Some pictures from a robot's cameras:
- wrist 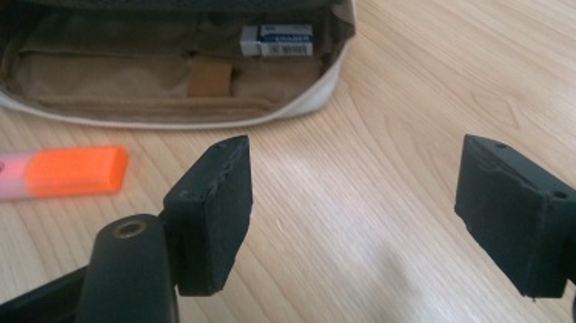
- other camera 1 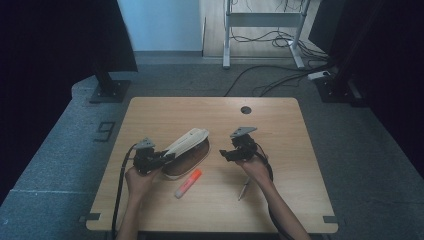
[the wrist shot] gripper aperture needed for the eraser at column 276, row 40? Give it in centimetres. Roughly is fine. approx. 2 centimetres
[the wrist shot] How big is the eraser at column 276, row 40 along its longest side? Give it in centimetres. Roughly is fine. approx. 4 centimetres
